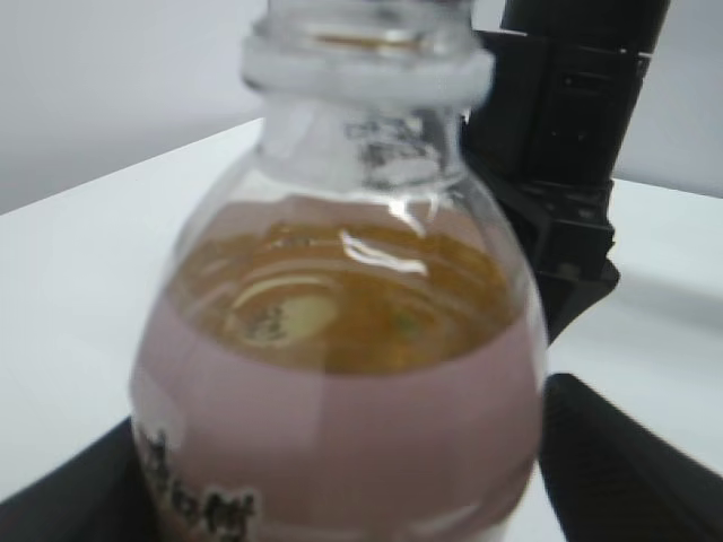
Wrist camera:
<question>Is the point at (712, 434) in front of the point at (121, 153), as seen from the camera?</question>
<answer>yes</answer>
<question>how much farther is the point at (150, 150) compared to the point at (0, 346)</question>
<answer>approx. 0.373 meters</answer>
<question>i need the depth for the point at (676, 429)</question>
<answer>approx. 0.292 meters</answer>
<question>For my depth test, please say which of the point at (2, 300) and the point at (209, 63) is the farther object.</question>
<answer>the point at (209, 63)</answer>
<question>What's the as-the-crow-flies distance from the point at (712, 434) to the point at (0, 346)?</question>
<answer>approx. 0.398 meters</answer>
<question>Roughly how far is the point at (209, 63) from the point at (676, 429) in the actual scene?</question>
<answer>approx. 0.668 meters</answer>
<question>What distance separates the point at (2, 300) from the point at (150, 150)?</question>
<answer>approx. 0.371 meters</answer>
